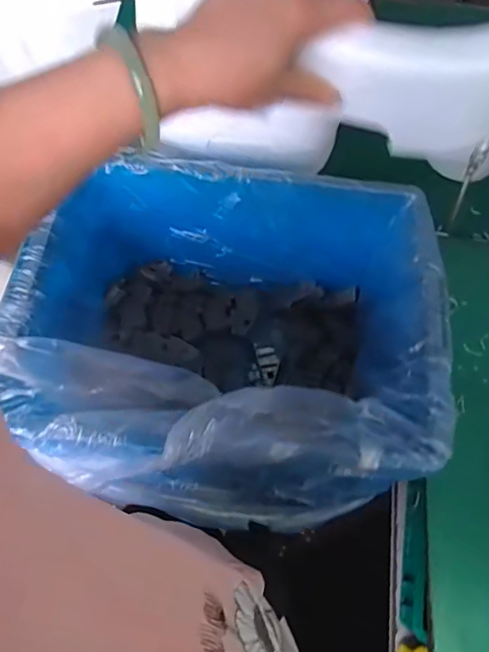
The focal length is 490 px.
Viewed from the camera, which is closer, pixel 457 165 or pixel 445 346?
pixel 445 346

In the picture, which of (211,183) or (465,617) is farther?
(211,183)

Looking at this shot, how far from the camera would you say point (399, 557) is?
819mm

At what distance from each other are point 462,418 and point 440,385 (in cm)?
14.0

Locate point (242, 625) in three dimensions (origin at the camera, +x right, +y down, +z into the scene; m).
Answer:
(-0.001, 0.167, 0.268)

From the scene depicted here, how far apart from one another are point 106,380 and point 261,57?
40.3 cm

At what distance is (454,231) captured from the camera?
789mm

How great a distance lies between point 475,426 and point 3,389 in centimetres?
61.3

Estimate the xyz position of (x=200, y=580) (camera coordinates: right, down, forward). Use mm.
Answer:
(-25, 140, 266)

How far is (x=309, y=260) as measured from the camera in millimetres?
888

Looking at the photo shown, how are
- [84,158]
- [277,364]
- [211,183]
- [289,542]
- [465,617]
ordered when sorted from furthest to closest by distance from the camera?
[289,542] → [277,364] → [211,183] → [465,617] → [84,158]

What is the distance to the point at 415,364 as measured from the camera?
60.4 cm

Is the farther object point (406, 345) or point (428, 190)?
point (428, 190)

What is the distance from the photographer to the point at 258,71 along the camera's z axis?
12.45 inches

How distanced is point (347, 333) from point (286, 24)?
661mm

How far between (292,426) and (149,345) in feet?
1.273

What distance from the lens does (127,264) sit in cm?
96.2

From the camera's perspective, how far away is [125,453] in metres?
0.568

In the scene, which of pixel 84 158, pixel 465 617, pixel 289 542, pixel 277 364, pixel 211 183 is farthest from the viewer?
pixel 289 542

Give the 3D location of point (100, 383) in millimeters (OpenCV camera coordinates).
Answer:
(-174, 70, 582)

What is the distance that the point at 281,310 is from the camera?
3.062 feet

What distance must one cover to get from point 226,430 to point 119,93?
1.164 ft

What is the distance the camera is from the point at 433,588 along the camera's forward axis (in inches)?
23.34
